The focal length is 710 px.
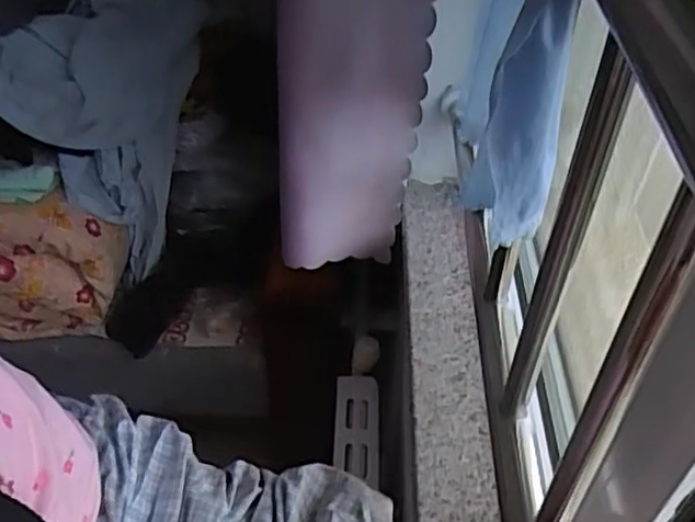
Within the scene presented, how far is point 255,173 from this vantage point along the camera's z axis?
1.081 metres

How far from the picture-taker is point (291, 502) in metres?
0.332

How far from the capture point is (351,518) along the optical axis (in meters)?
0.329

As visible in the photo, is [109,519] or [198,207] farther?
[198,207]

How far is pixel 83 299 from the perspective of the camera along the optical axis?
1.050 m

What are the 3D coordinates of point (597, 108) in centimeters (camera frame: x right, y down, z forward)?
(14.2, -8.8, 41.4)

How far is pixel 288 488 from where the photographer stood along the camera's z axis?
33.9 cm

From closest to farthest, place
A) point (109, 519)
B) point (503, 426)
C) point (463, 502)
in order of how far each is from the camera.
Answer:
1. point (109, 519)
2. point (503, 426)
3. point (463, 502)

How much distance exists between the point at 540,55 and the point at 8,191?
832 mm

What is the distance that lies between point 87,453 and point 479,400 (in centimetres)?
51.3

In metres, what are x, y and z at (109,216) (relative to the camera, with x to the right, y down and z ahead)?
(-0.369, -0.069, 1.065)

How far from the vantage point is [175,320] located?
1.119m

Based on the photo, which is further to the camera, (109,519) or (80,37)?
(80,37)

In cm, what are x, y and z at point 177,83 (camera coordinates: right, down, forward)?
(-25.3, -26.3, 102.3)

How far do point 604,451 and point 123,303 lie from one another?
35.69 inches

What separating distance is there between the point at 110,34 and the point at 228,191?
292 millimetres

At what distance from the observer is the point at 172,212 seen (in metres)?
1.129

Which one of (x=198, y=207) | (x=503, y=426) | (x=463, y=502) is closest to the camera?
(x=503, y=426)

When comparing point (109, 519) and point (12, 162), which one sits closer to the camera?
point (109, 519)

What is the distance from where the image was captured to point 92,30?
3.313ft

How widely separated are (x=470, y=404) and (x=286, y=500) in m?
0.439

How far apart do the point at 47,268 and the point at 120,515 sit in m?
0.809

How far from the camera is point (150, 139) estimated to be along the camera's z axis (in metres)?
1.025
